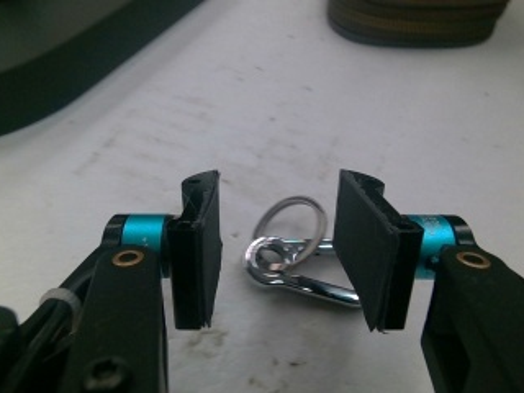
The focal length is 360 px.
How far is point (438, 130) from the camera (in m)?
0.17
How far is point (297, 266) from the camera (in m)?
0.13
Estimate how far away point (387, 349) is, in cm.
11.3
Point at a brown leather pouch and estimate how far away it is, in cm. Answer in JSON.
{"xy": [421, 23], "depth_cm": 21.0}
